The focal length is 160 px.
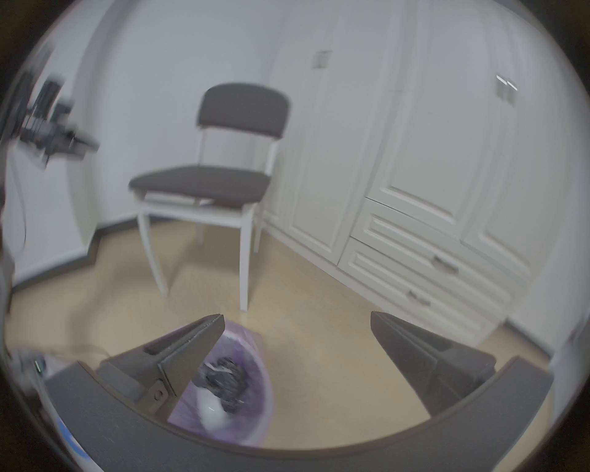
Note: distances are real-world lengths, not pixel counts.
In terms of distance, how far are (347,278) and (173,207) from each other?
2.546 ft

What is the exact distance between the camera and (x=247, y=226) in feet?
1.290

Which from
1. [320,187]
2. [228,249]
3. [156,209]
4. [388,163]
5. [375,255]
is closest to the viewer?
[156,209]

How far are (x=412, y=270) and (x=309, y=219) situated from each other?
532mm

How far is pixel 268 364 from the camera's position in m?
0.404

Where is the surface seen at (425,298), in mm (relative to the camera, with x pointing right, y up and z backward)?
(535, -255, -512)

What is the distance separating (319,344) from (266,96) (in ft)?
3.165

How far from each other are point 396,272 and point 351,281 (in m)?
0.238

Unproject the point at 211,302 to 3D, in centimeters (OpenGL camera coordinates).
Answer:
(-32.2, -25.7, -54.6)

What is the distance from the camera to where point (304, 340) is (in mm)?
499

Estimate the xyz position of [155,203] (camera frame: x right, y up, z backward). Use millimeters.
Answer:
(-374, 88, -338)

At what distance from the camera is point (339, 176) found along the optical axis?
0.655 metres

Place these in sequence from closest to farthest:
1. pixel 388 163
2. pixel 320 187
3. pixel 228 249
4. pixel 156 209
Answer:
1. pixel 156 209
2. pixel 388 163
3. pixel 320 187
4. pixel 228 249

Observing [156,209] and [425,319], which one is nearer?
[156,209]

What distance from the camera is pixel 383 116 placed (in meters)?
0.463

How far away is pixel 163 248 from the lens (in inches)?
28.44

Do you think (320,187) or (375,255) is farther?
(320,187)

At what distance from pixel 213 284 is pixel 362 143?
33.42 inches

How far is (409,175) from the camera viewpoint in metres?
0.471

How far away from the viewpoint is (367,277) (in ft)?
2.245

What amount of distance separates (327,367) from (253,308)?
338mm

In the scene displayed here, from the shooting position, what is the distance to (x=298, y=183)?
81.3 centimetres
